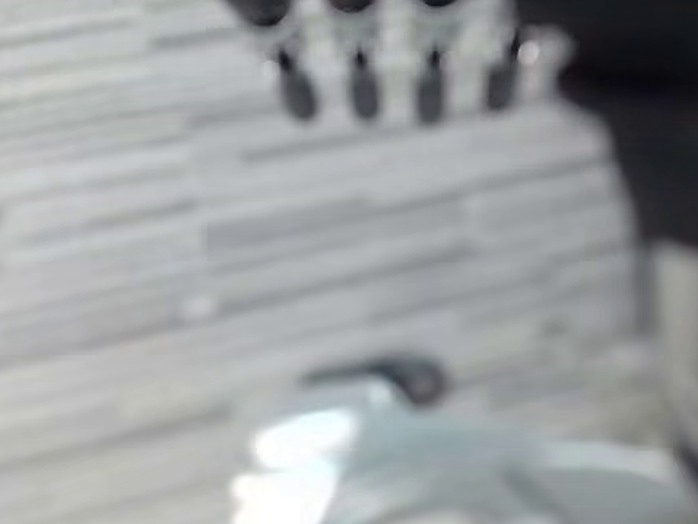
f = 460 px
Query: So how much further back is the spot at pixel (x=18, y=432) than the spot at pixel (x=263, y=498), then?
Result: Close to 11.5 inches.
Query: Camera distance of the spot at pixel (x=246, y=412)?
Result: Looks like 20.1 inches.
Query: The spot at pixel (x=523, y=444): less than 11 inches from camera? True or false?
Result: true
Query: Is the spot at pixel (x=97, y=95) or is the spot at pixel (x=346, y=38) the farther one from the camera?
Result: The spot at pixel (x=97, y=95), by depth.
